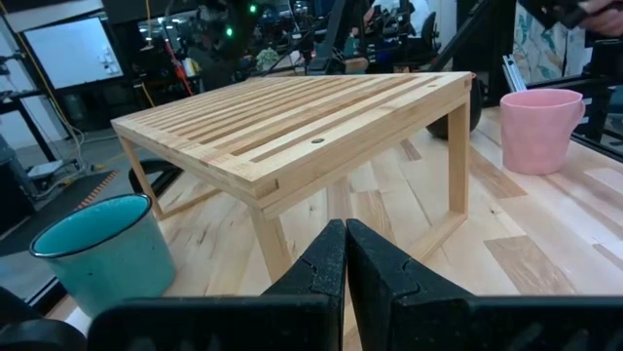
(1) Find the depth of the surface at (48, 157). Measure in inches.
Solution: Around 129.8 inches.
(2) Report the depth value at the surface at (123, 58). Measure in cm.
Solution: Around 354.1 centimeters.
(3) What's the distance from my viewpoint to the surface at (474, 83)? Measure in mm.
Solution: Around 524 millimeters.
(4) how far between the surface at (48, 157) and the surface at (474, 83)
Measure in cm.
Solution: Around 414.7 centimeters.
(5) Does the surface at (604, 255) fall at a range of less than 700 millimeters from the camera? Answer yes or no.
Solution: Yes.
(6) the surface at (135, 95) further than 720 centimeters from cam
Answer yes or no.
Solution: No.
